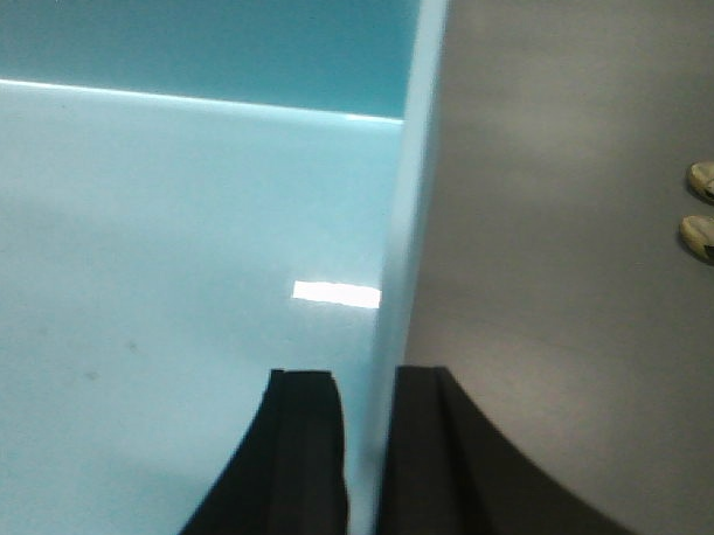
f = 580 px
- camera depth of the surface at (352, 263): 8.6 inches
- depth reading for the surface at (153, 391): 8.7 inches
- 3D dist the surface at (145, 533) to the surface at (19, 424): 2.4 inches
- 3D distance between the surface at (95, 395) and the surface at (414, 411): 6.4 inches
